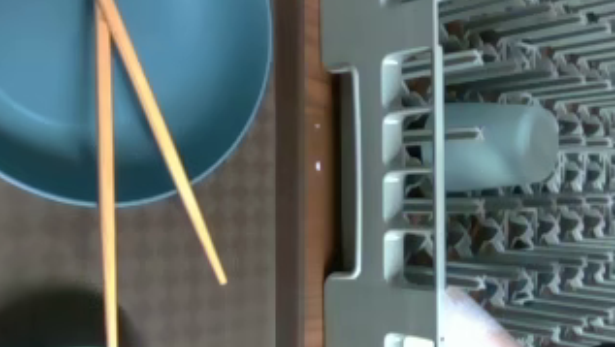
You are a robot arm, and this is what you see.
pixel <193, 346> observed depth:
39 centimetres.
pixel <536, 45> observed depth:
64 centimetres.
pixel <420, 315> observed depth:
41 centimetres.
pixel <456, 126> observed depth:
48 centimetres.
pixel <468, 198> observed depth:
54 centimetres.
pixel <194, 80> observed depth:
38 centimetres.
